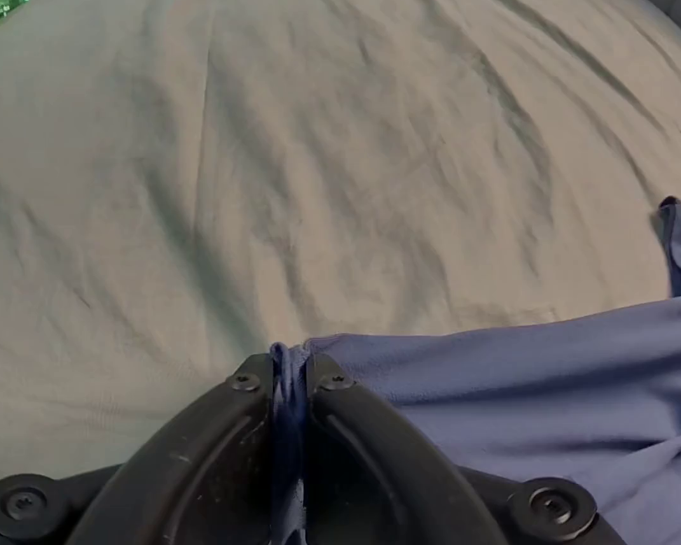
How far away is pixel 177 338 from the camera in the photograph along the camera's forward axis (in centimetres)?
13.1

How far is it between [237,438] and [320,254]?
0.306ft

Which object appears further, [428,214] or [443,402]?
[428,214]

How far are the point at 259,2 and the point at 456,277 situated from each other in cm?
27.5

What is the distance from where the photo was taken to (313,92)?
7.84 inches

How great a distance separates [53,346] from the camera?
0.12 m

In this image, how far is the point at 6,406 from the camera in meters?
0.10

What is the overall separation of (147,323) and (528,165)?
0.724 ft

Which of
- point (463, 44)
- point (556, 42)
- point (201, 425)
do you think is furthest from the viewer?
point (556, 42)

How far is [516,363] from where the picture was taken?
0.466 ft

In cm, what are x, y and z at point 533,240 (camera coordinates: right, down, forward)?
(10.3, -1.2, 17.7)

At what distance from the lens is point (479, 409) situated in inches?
5.43

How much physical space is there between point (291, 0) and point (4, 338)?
1.064ft

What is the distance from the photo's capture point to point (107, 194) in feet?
0.49

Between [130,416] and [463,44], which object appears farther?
[463,44]

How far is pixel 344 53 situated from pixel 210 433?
24.2cm

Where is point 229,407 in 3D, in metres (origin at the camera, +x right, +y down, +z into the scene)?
(-0.025, 0.033, 0.080)

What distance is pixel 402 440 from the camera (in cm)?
7.3

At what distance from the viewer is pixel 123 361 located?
122 millimetres

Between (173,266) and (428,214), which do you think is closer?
(173,266)

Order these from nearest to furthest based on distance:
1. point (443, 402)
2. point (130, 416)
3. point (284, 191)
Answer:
point (130, 416), point (443, 402), point (284, 191)

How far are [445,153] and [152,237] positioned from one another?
6.28 inches

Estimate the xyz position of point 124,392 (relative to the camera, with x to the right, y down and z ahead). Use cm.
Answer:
(-7.9, 4.9, 11.8)
